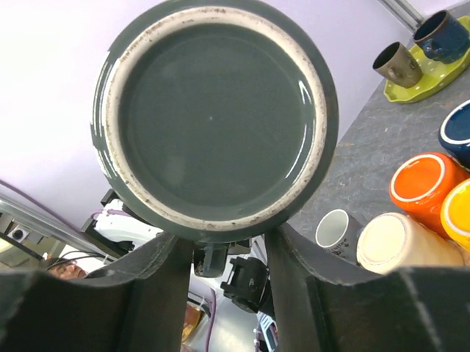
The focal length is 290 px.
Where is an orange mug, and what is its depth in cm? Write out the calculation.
Position in the image: (423, 181)
Endpoints: (413, 217), (452, 160)
Size in pixels = sqrt((452 - 413)^2 + (217 - 160)^2) = 69 px
True size ≈ 8.0 cm
Depth = focal length * true size / size in pixels = 290 * 8.0 / 69 = 33.6 cm
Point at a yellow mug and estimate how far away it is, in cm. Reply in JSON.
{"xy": [456, 205], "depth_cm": 29.5}
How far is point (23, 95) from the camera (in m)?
0.686
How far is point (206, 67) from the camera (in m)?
0.096
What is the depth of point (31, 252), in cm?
62.3
